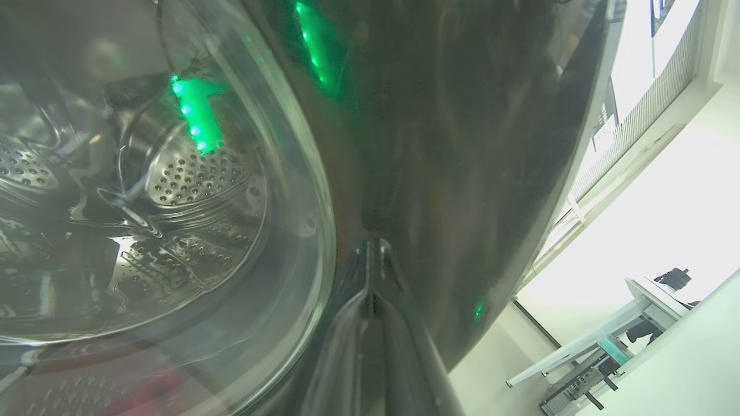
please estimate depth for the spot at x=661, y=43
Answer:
18.5 cm
